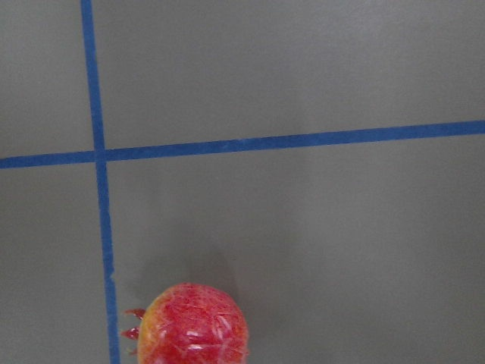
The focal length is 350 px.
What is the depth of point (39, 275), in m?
0.313
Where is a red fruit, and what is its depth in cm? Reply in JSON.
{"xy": [192, 324], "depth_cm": 22.7}
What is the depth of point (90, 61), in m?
0.300
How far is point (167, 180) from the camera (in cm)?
29.3
